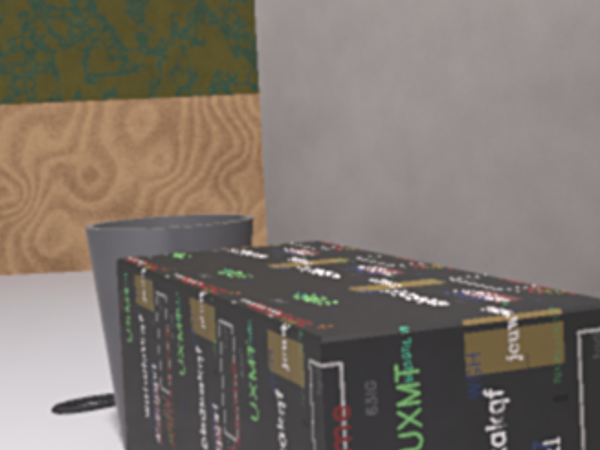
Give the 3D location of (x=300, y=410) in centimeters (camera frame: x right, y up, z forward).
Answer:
(0.0, -3.4, 25.2)

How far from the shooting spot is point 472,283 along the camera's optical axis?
0.979 ft

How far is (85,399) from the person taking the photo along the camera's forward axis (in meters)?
0.66

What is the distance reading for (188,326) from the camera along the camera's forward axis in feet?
1.07

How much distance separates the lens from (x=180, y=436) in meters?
0.34

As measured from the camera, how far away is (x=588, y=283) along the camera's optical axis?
42.9 cm

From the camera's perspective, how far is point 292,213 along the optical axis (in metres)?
0.55

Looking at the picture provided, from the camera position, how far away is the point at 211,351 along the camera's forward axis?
30.8 centimetres

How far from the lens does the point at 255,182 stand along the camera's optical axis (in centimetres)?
123.4

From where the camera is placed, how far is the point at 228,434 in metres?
0.30
